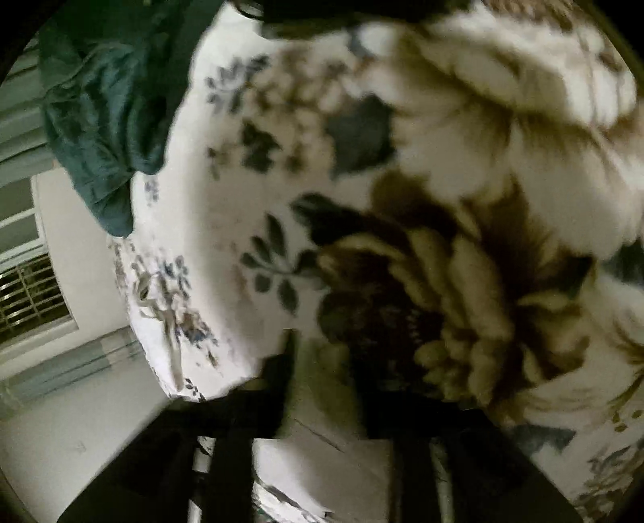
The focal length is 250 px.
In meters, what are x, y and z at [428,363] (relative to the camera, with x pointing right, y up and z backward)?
(0.063, -0.055, -0.129)

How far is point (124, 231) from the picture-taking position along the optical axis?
19.18 inches

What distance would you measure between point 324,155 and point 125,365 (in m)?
2.653

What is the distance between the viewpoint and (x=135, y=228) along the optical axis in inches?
18.48

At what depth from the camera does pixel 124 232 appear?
0.486m

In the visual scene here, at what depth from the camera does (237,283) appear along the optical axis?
23.0 cm

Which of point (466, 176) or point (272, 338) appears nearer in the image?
point (466, 176)

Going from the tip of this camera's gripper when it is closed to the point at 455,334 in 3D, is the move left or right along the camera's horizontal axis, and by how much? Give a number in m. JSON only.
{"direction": "right", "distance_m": 0.070}

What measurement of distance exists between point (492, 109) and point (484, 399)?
15.4 cm

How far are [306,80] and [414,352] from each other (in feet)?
0.599

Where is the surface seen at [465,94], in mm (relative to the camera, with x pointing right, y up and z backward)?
(67, 82, -79)

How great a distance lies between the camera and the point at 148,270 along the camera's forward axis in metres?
0.466

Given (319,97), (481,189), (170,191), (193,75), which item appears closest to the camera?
(481,189)

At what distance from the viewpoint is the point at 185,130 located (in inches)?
9.03

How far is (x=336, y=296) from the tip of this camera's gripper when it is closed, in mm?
37

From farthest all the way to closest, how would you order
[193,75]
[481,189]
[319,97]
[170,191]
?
[170,191] → [193,75] → [319,97] → [481,189]

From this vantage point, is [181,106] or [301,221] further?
[181,106]

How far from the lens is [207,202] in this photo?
22.9cm

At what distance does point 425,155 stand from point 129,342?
258.7cm

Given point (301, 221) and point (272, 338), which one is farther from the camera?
point (272, 338)

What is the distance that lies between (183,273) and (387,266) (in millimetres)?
300

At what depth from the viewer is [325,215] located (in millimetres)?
148

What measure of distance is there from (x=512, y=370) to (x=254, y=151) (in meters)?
0.224

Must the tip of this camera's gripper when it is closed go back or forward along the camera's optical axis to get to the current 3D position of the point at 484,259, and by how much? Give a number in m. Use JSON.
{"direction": "back", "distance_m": 0.031}

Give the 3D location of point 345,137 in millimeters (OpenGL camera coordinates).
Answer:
(13, 74, -125)

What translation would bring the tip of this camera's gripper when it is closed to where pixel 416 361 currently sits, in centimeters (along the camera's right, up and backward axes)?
(5.6, -1.8, -0.5)

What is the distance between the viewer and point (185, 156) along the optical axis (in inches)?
9.40
